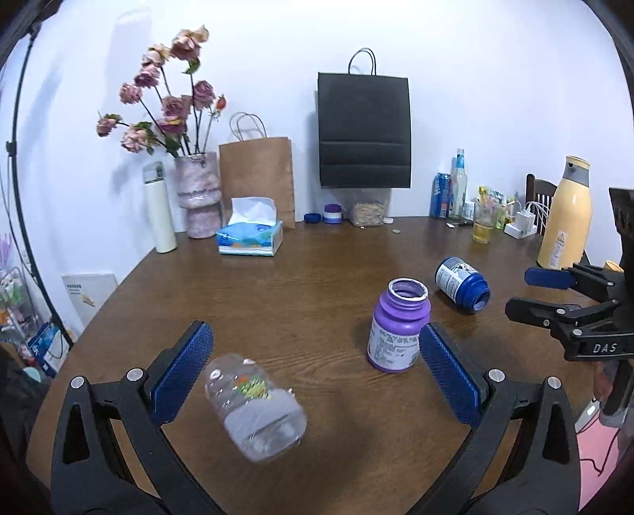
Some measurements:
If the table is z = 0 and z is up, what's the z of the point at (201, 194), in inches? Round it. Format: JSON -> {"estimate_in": 5}
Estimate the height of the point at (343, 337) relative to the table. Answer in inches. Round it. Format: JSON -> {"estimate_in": 0}
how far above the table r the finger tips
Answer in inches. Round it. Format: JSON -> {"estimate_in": 6}
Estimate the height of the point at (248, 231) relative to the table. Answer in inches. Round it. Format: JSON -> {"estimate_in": 2}
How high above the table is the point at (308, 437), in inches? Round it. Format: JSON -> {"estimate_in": 0}
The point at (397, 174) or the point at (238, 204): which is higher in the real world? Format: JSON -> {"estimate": "point at (397, 174)"}
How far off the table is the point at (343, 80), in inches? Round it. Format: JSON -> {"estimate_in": 17}
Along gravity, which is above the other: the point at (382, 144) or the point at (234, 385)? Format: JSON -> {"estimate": "point at (382, 144)"}
